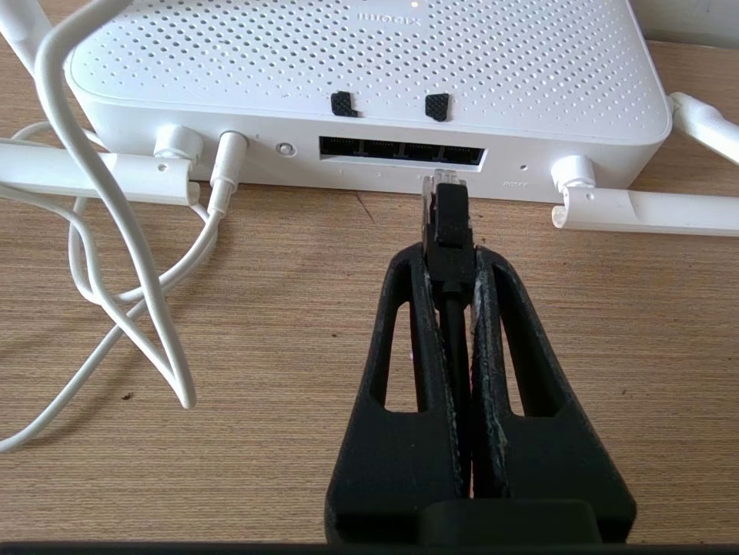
Prompt: Estimate the camera's range to the point at (580, 331). Write numbers in words.
Response: Sixteen centimetres

Prompt: what depth is the router seen at (374, 70) at
Write numbers in words.
Response: Sixteen centimetres

Prompt: The point at (259, 122) closer than 30 centimetres to the lens? Write 1 for yes and 0 for no.
Response: 1

Prompt: How far does the point at (5, 452) lie from the point of view of this shot? Write numbers in words.
Response: Fourteen centimetres

Prompt: Tell me the distance from the viewpoint to the point at (248, 277). Write numbers in words.
Response: Sixteen centimetres

